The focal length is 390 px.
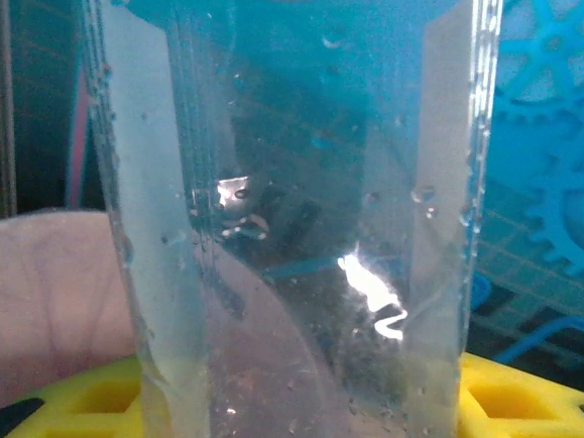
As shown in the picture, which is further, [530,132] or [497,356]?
[497,356]

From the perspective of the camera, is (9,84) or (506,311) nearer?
(9,84)

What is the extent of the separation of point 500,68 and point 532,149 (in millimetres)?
85

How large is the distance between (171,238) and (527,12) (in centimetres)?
32.0

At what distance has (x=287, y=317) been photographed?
2.54 inches

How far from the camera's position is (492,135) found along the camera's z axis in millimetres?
334

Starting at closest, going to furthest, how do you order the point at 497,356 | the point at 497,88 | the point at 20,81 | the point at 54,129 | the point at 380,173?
the point at 380,173, the point at 497,88, the point at 20,81, the point at 54,129, the point at 497,356

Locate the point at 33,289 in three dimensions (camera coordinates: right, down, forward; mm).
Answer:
(-191, 52, 293)

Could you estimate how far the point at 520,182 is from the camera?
36.1 cm

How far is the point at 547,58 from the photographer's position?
0.291m

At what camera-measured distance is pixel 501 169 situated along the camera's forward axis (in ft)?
1.162

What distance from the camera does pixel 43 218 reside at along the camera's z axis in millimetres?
264

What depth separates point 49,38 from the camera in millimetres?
321

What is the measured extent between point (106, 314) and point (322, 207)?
34.9 cm

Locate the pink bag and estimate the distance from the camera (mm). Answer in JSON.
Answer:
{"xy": [41, 310], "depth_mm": 313}

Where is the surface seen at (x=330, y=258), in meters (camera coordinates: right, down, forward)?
(0.006, 0.006, 0.064)

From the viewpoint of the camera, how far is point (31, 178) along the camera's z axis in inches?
16.30

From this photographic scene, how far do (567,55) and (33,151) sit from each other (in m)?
0.480
